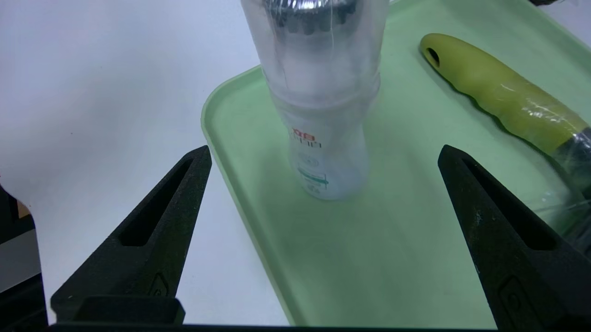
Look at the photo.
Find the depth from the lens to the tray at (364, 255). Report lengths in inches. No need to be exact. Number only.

7

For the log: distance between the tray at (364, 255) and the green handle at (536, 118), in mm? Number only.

133

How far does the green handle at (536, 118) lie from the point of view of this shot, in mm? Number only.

178

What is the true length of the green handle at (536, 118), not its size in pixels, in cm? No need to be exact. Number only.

11

